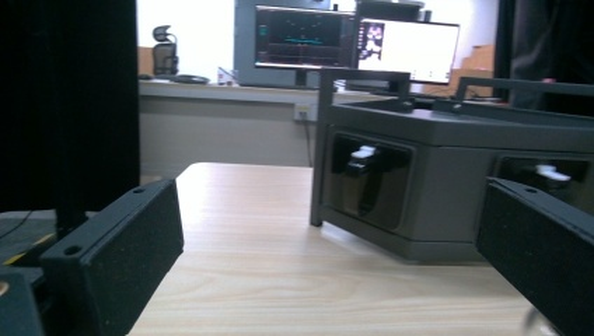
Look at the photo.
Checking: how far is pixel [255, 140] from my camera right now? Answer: 1680 mm
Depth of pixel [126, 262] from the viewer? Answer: 66 mm
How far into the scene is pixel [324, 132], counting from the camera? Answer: 304 mm
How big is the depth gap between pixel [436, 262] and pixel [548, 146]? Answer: 40 mm
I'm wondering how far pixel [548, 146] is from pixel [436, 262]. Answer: 134 mm
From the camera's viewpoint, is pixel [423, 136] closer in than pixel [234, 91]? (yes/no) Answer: yes
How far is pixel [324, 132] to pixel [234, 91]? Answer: 1377 mm
